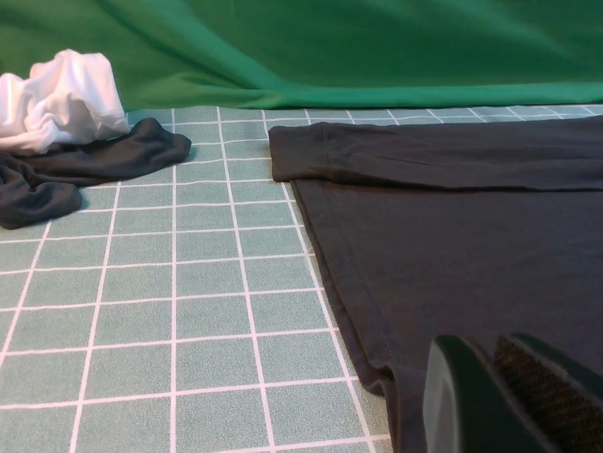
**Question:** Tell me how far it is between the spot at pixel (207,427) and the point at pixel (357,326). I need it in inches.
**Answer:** Around 4.4in.

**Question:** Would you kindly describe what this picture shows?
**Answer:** A large dark piece of fabric lies partly folded on a green surface with pale grid lines, with bunched white and dark cloth at the left and a green sheet behind.

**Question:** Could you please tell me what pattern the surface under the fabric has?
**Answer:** A grid of pale lines

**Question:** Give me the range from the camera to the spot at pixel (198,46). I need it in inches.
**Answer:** Around 23.4in.

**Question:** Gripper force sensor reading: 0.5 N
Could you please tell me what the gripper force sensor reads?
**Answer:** 0.5 N

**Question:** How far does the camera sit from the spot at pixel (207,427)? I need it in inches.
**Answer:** Around 11.0in.

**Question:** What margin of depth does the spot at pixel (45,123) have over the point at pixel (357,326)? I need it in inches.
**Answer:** Around 4.4in.

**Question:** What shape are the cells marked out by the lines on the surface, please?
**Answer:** Four-sided, like squares or rectangles

